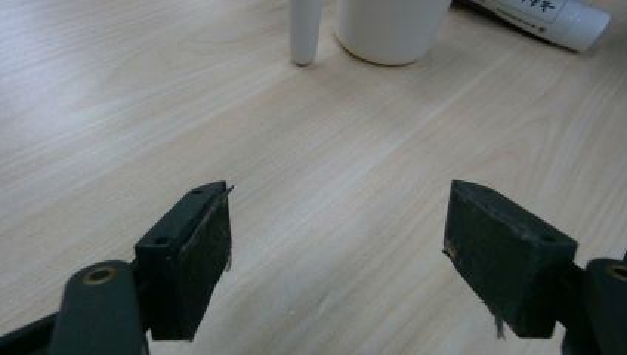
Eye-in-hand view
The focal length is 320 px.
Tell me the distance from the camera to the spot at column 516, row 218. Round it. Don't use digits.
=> Three inches.
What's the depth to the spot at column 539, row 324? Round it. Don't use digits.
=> Three inches.
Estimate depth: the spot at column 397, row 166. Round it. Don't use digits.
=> Seven inches.
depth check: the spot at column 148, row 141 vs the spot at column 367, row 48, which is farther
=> The spot at column 367, row 48.
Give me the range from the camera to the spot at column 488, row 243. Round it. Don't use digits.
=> Three inches.
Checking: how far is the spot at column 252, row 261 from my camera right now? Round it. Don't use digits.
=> Five inches.
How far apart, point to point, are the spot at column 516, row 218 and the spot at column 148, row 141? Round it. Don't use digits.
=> Six inches.
